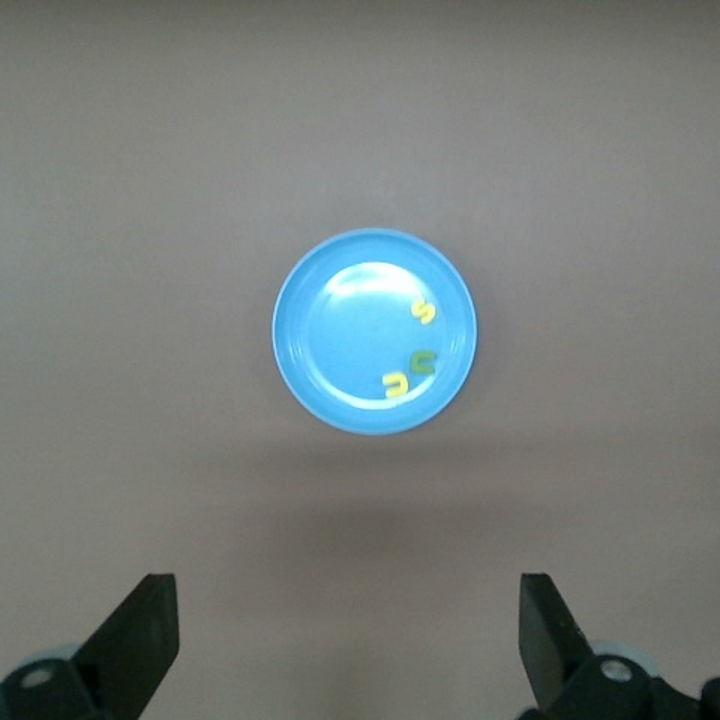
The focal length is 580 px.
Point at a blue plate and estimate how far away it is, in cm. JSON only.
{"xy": [374, 318], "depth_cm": 57.7}
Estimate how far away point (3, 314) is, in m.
0.589
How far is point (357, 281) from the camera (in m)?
0.573
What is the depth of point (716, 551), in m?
0.602
